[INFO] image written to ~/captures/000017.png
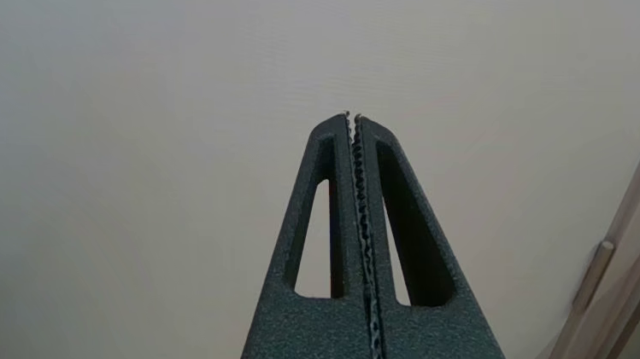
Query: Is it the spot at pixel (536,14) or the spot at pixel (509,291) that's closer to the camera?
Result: The spot at pixel (536,14) is in front.
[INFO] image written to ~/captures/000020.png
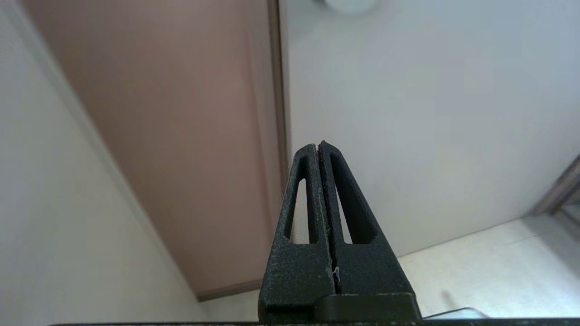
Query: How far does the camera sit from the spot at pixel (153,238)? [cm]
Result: That's 55.8 cm.
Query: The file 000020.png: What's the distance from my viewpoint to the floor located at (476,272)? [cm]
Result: Looks like 94.0 cm.
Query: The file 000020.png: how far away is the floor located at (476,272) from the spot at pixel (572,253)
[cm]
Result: That's roughly 34.2 cm.
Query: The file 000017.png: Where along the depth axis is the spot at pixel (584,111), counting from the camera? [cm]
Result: It's about 54.9 cm away.
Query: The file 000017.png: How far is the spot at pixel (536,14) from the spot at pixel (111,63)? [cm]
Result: About 38.4 cm.
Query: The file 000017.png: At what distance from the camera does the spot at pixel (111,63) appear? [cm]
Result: Depth: 49.5 cm.
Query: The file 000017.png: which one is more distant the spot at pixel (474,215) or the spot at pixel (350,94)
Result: I'd go with the spot at pixel (474,215).
